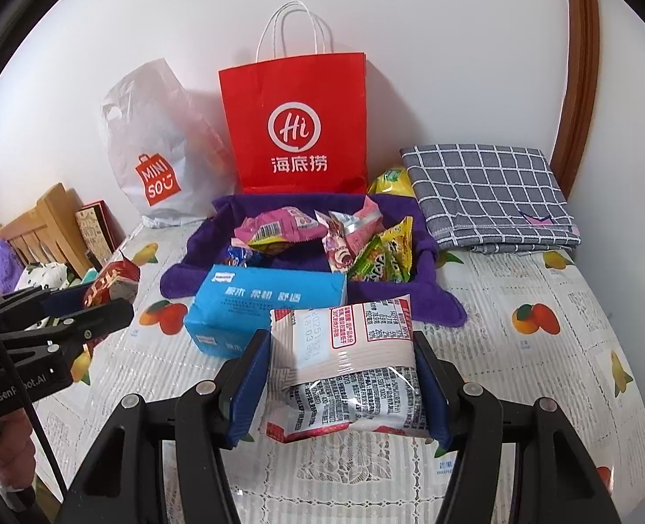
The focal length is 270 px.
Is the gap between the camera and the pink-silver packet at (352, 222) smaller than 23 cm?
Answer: no
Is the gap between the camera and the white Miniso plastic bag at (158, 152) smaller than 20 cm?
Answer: no
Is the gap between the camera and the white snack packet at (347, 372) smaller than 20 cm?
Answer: yes
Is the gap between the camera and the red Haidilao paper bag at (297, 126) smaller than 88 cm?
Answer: yes
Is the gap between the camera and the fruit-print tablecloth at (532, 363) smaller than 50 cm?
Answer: yes
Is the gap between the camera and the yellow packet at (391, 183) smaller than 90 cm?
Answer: yes
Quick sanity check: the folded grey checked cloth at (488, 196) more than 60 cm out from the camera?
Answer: no
